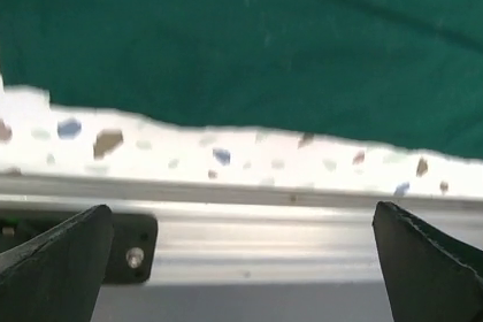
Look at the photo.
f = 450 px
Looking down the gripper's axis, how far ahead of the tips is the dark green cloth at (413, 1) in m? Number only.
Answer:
0.177
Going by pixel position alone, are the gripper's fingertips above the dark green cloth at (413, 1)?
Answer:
no
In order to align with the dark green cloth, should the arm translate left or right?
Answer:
right
